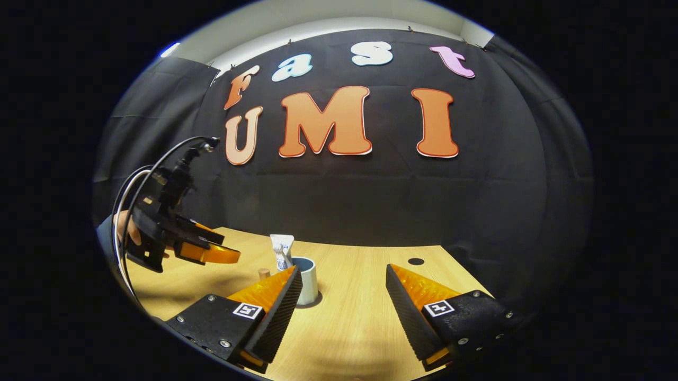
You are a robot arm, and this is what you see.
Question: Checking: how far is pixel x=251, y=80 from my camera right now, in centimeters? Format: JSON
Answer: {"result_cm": 64.5}

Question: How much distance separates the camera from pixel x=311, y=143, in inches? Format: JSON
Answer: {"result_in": 23.5}

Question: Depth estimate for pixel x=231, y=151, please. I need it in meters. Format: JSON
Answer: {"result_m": 0.731}

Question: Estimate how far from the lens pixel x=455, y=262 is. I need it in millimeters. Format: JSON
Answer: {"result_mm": 411}

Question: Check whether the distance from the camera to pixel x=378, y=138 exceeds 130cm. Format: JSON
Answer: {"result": false}

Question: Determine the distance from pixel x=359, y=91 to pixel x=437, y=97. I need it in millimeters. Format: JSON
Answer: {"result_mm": 291}

